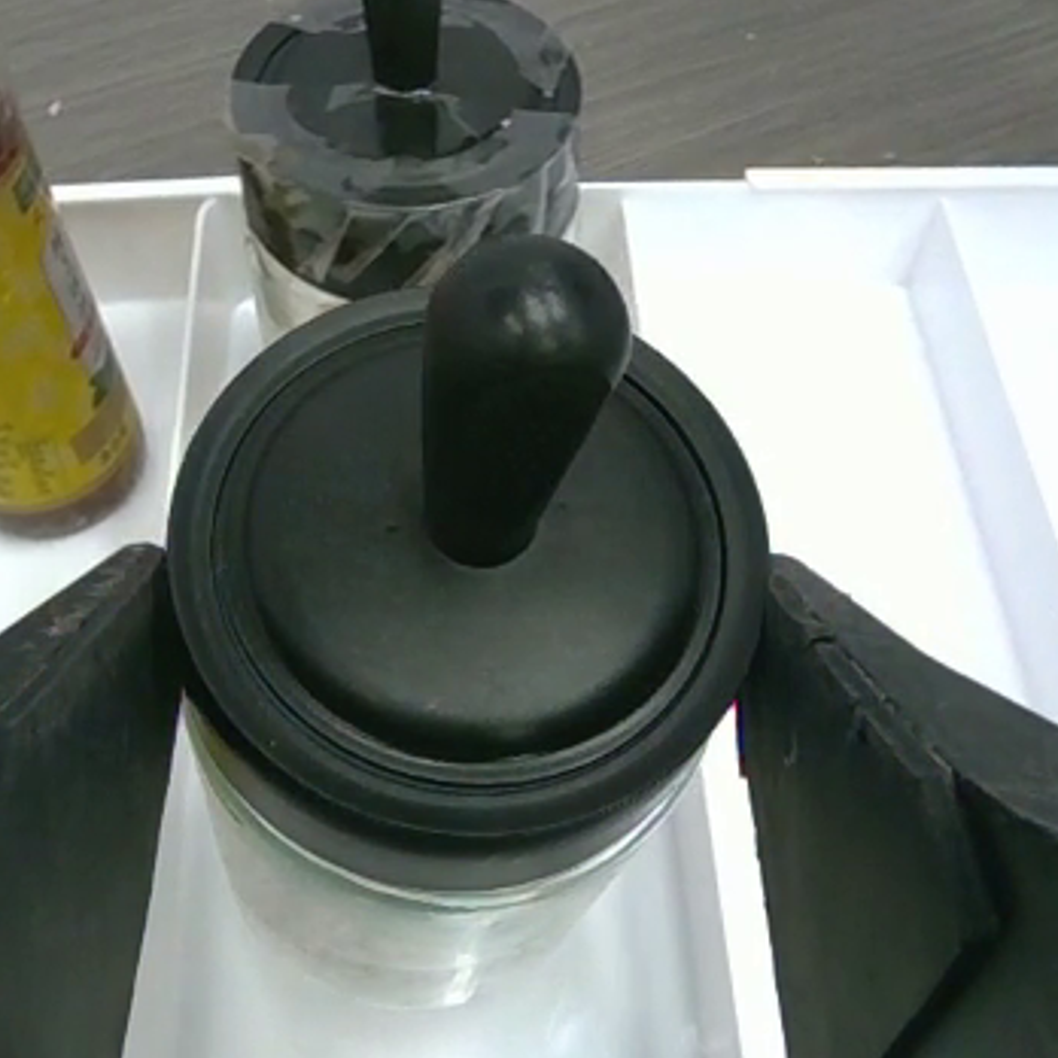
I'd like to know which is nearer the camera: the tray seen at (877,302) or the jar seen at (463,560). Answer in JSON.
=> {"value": "jar"}
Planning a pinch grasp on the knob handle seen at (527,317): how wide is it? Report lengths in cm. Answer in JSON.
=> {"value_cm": 1.5}
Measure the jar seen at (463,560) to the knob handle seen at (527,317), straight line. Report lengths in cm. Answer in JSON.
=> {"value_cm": 3.6}
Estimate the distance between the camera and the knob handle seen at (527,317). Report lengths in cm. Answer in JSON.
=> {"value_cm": 9.8}
